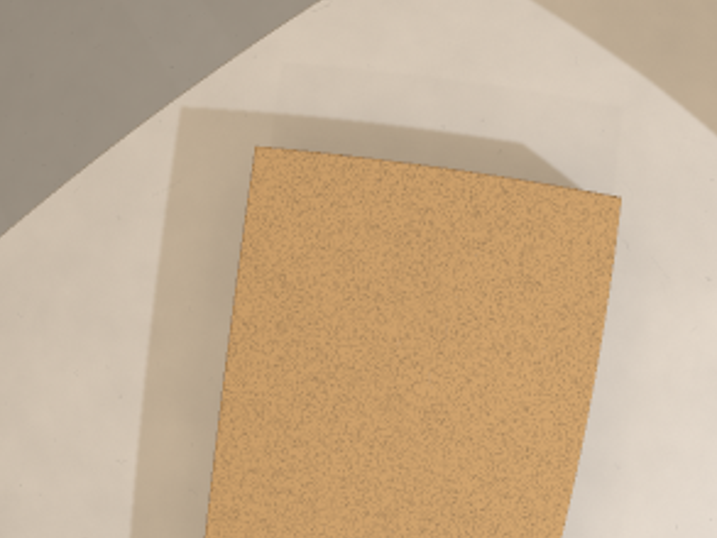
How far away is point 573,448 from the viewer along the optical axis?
294mm

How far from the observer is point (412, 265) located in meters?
0.30

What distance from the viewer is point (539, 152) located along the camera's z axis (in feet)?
1.10

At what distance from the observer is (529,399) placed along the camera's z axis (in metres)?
0.30

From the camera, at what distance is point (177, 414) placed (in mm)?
353

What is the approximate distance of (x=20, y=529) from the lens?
14.25 inches

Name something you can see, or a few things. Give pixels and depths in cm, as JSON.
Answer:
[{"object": "box", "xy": [402, 397], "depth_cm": 30.4}]

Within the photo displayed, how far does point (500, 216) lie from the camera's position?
0.989 ft
